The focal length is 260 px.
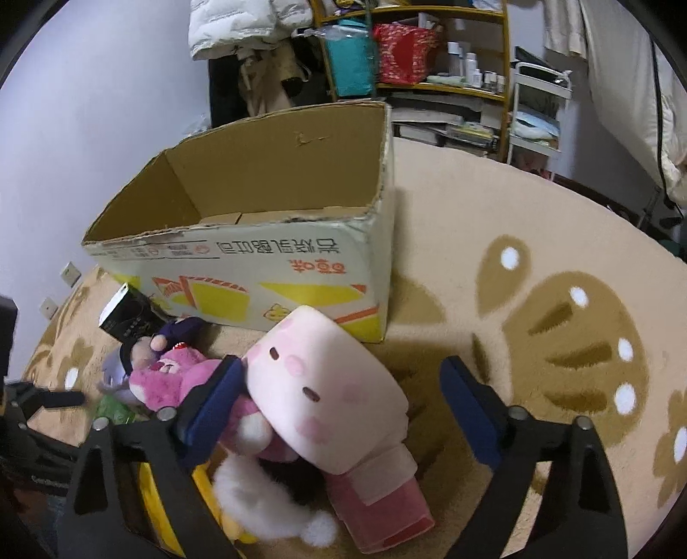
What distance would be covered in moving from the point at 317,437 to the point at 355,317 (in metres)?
0.075

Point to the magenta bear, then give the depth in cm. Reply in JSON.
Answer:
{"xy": [171, 379], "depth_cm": 11.7}

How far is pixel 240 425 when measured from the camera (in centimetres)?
9.2

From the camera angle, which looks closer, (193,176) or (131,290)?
(131,290)

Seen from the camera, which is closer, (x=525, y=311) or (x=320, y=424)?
(x=320, y=424)

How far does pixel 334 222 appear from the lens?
0.093 m

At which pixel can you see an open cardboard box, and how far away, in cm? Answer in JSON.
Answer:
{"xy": [266, 254], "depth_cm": 11.3}

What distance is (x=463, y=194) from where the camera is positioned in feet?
0.882

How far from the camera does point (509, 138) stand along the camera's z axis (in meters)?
0.669

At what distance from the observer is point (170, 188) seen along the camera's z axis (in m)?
0.242

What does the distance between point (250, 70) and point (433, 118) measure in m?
0.748

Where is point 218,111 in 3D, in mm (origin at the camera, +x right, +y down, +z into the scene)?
(-515, -725, 841)

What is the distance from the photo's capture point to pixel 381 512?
3.89 inches

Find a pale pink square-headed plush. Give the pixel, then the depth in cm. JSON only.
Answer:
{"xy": [326, 387], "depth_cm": 9.9}

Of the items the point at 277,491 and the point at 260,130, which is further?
the point at 260,130

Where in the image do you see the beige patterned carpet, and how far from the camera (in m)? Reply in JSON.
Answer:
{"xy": [558, 257], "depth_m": 0.192}

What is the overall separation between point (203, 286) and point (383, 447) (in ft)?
0.467

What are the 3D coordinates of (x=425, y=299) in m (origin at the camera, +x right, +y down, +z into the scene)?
(0.063, 0.010, 0.194)

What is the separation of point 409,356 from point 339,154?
0.569ft

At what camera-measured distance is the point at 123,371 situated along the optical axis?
0.449 ft

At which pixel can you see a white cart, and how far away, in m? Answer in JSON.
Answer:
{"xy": [536, 115], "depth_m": 0.604}

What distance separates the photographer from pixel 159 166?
0.219 meters
